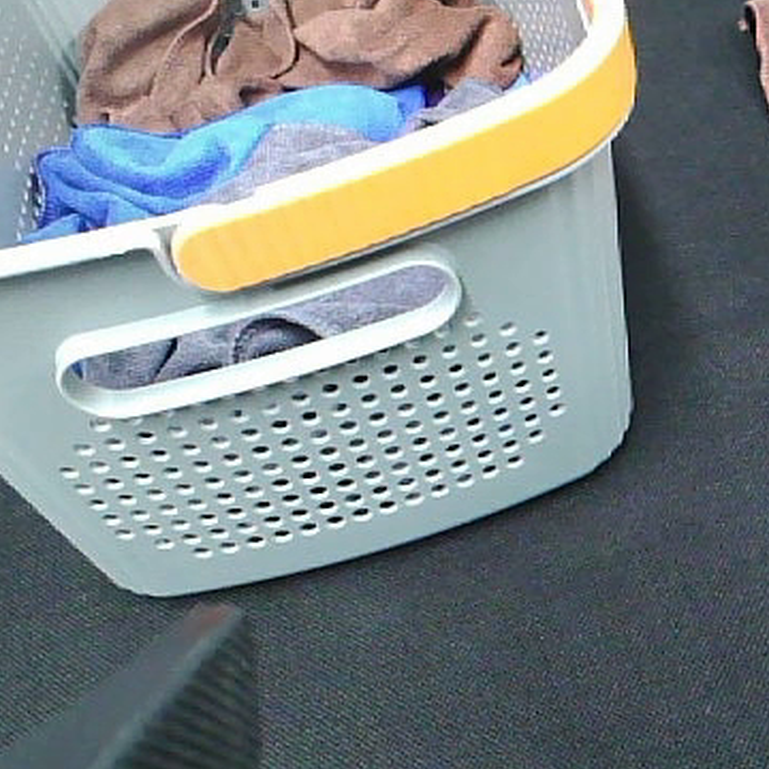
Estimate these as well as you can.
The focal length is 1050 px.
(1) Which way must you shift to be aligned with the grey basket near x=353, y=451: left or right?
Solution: Left
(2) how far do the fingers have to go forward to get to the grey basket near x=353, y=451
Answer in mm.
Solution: 241 mm
